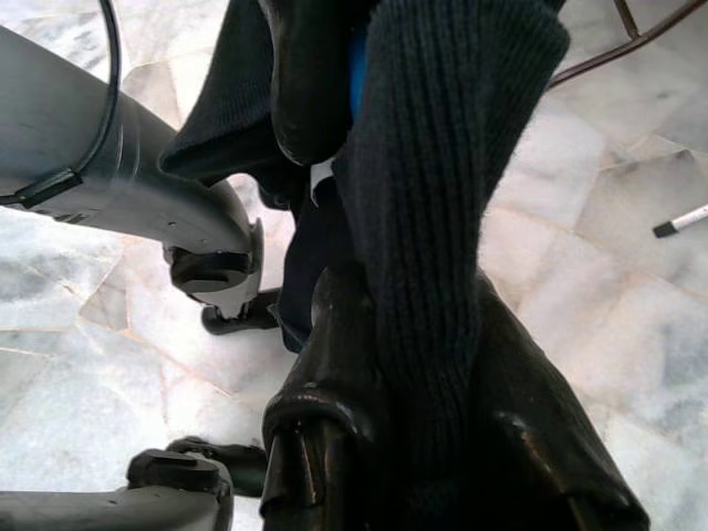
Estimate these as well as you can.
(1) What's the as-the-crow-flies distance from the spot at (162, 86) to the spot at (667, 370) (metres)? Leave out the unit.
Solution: 1.164
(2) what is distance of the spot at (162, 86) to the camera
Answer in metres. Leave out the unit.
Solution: 1.010
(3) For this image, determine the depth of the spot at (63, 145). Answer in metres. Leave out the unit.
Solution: 0.245
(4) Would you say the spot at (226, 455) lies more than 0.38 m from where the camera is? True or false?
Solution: true
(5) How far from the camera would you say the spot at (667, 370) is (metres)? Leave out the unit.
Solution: 0.755
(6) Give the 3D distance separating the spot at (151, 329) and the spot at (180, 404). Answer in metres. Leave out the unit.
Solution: 0.150
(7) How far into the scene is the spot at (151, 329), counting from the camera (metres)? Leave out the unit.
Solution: 0.799
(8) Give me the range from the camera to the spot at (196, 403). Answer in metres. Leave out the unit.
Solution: 0.745
